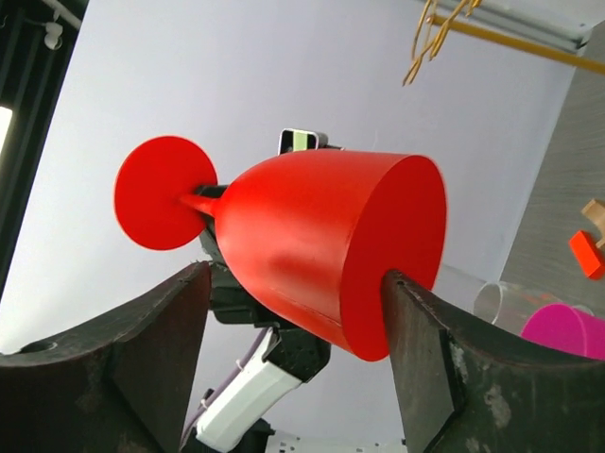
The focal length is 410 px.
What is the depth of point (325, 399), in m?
0.858
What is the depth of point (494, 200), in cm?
83.2
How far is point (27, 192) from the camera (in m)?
2.185
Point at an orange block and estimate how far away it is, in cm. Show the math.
Location: (587, 254)
Opposite edges: (575, 234), (602, 277)
Size in pixels = sqrt((602 - 575)^2 + (277 - 234)^2) = 51 px
Real size ≈ 7.1 cm
Distance = focal length * real size / size in pixels = 410 * 7.1 / 51 = 57.1 cm
